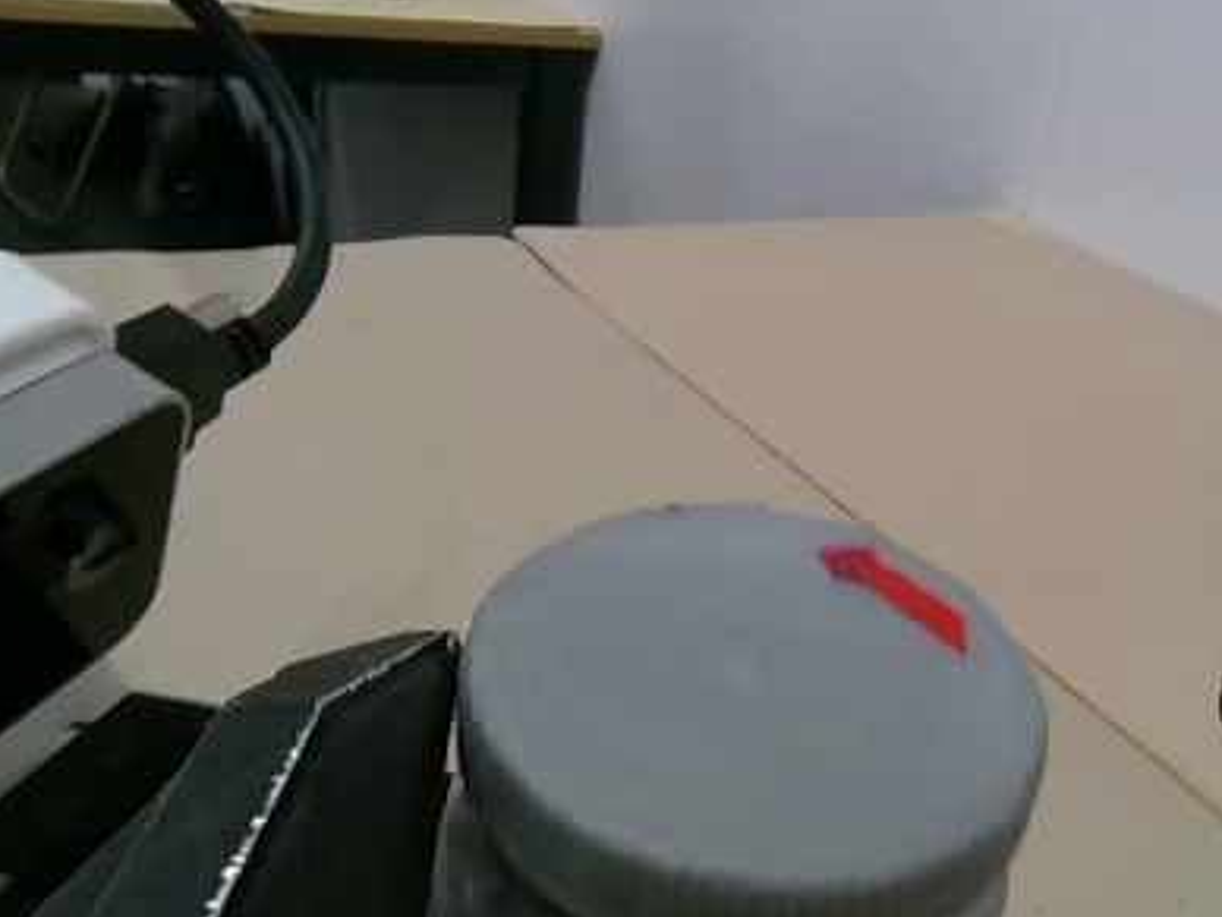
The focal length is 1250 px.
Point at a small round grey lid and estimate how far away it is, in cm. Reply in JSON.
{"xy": [757, 735], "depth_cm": 9.2}
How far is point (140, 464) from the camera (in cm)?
13.6
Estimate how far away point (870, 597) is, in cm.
10.8
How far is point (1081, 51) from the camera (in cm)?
79.1
